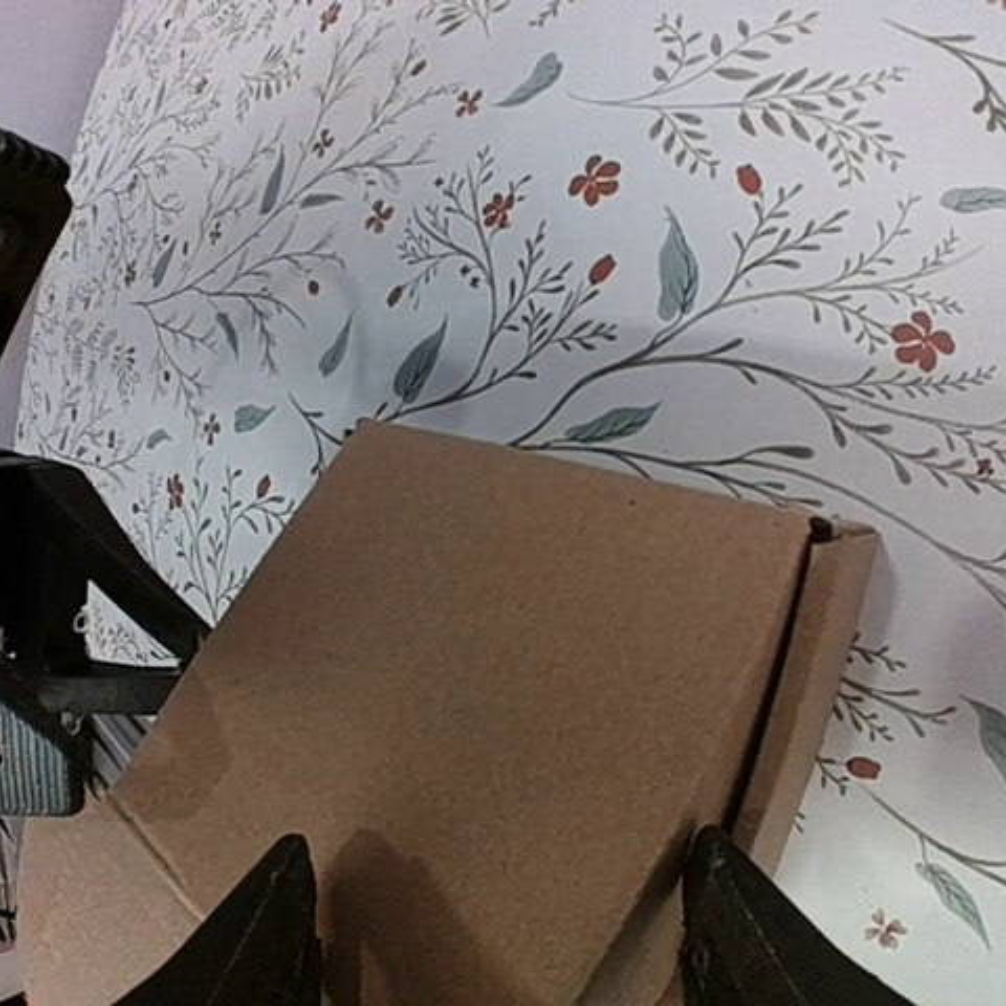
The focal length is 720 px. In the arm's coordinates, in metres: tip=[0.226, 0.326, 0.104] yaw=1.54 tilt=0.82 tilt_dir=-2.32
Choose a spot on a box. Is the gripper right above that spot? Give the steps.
Box: at (501, 669)
Going straight down, the gripper lands at: (497, 867)
Error right in the image ~ -0.007 m
Error up in the image ~ 0.027 m
Image right, in the arm's axes = (cos(yaw), sin(yaw)) = (cos(1.54), sin(1.54)) = (0.031, 1.000)
Image up, in the arm's axes = (-sin(yaw), cos(yaw)) = (-1.000, 0.031)
Move = error right * image right + error up * image up = -0.007 * (0.031, 1.000) + 0.027 * (-1.000, 0.031) = (-0.027, -0.006) m
New position = tip + move = (0.226, 0.326) + (-0.027, -0.006) = (0.199, 0.320) m
Length of the move = sqrt((-0.027)**2 + (-0.006)**2) = 0.028 m
Lined up (within 0.02 m)? 0.028 >= 0.02, so no
